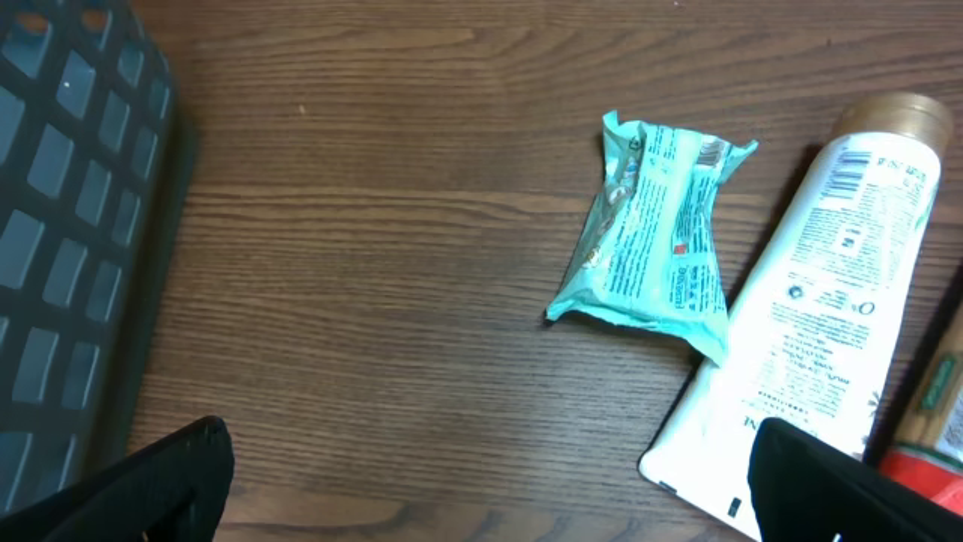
### Moving forward 10 cm along where it's aimed, does the hand stay short of the grey plastic basket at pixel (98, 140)? Return JSON.
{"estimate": true}

### Up or down, and how much, to bring the fingers in line with the grey plastic basket in the wrist camera picture in cm? Return JSON. Positive means up.
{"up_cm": 3.3}

### Is the separation between the teal packet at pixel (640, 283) and the tool tip below 30 cm? Return JSON.
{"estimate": true}

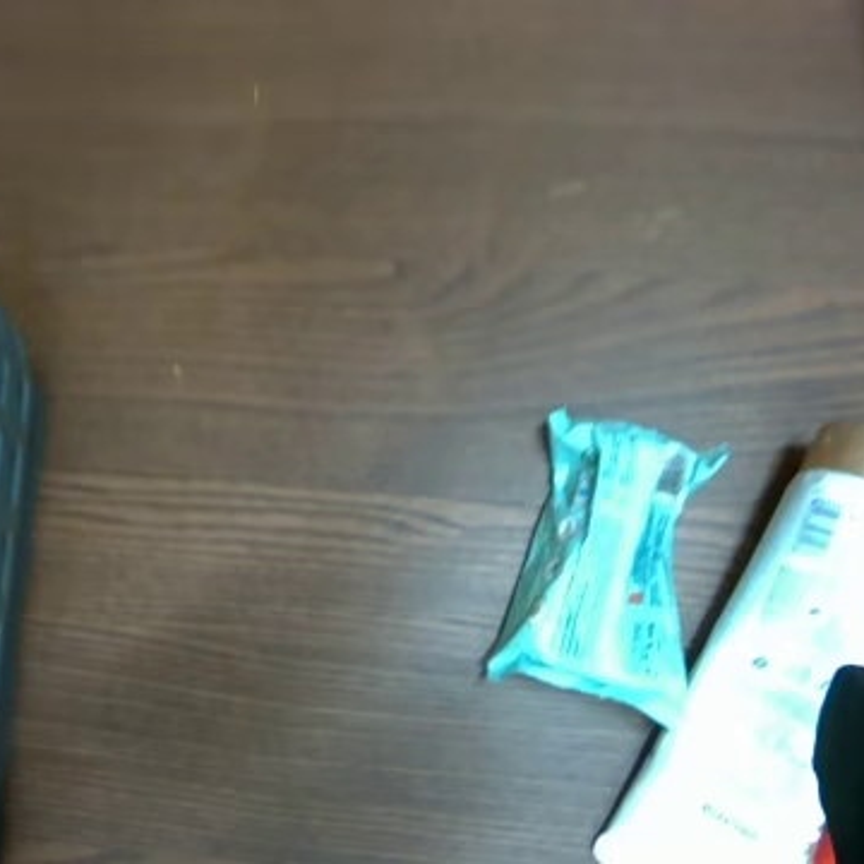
### Moving forward 8.3 cm along where it's aimed, does the hand stay short of the pale green plastic packet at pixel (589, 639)? Return JSON.
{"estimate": true}

### Up or down, and how much, to bring the fingers in line with the white tube in the wrist camera picture in cm? Return JSON. Use signs: + is up.
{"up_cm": -19.4}

### Is the separation between the gold cap and the tool tip below 22 cm? Return JSON.
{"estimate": false}

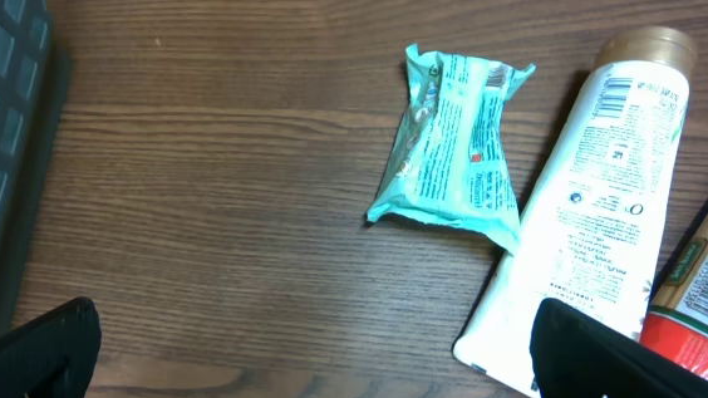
### Moving forward 30 cm along where it's aimed, does the hand stay short of the teal packet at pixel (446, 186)? Return JSON.
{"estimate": false}

### Up or down, and how much, to bring the fingers in line with the gold cap in the wrist camera picture in cm? Return JSON. Positive means up.
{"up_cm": 4.0}

